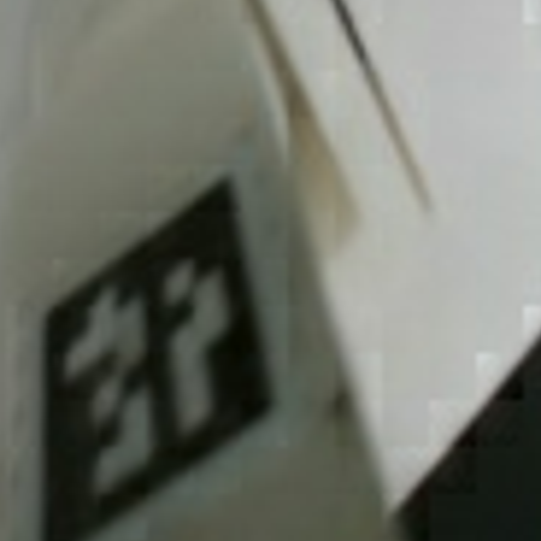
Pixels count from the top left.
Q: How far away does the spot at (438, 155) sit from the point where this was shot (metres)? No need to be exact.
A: 0.13
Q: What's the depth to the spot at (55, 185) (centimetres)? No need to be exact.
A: 10
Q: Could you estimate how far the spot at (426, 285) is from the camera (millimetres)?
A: 132
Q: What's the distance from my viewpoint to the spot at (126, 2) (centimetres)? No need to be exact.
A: 11
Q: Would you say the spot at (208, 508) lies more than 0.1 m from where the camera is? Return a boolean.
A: false
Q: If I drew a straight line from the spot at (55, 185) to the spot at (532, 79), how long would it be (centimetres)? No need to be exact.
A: 6
